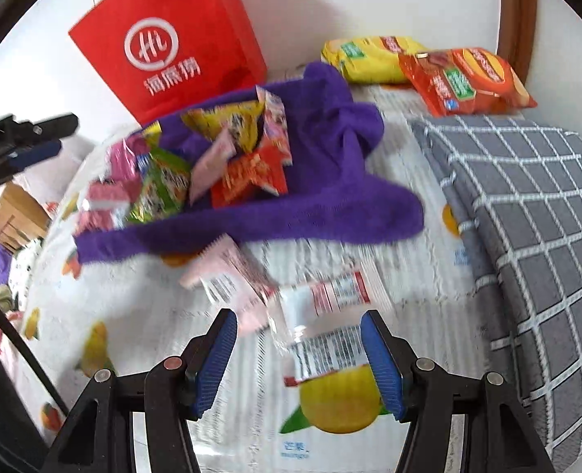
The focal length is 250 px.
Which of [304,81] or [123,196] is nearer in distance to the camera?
[123,196]

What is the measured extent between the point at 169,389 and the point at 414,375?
76 mm

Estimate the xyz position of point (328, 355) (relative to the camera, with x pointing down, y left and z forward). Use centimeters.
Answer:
(6.8, -2.1, 13.3)

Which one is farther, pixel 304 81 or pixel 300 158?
pixel 304 81

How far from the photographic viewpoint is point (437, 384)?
0.057m

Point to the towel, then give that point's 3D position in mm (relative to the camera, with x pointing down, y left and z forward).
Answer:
[335, 200], at (-23, -28, 158)

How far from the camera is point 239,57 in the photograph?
27.7 centimetres

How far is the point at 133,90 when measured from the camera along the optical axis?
29.1 cm

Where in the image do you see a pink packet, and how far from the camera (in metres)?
(233, 282), 0.166 metres

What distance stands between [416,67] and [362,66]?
0.237 feet

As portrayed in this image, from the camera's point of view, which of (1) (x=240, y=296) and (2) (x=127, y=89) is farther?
(2) (x=127, y=89)

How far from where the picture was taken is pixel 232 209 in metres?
0.176

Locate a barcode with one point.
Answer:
(324,339)

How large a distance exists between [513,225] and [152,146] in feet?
1.276

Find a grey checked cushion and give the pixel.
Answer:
[540,225]

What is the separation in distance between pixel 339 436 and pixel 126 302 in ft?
0.719

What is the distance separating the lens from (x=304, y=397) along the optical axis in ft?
0.430

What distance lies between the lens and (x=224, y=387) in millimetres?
145

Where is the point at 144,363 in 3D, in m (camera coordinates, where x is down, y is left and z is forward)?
(0.104, 0.125, 0.166)

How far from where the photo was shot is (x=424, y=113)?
237mm

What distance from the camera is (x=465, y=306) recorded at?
5.25 inches
